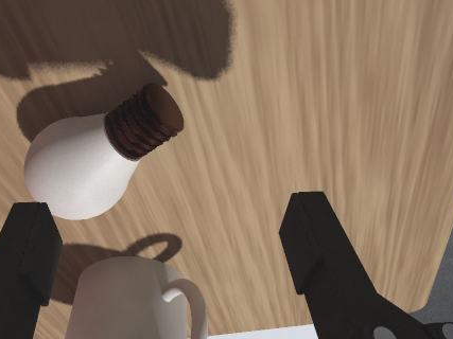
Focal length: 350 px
Input: Say which of the mug and the bulb is closer to the gripper's fingertips.
Output: the bulb
Input: Please find the distance between point (146, 77) and the gripper's fingertips. Round it.
Output: 8 centimetres
